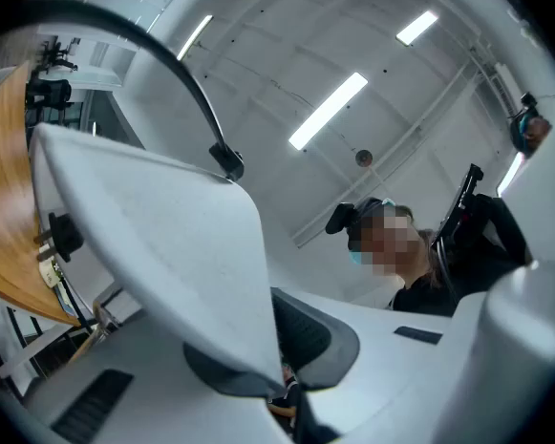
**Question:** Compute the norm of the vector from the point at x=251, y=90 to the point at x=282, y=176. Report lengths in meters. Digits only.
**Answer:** 1.785

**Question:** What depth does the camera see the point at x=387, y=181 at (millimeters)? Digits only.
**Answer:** 1726

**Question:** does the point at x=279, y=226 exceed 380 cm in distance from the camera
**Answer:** no

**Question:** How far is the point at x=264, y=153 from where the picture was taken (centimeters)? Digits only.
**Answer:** 238.0

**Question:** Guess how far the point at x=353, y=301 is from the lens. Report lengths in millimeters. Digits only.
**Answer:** 2495

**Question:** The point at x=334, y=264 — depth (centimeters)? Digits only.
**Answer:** 237.6

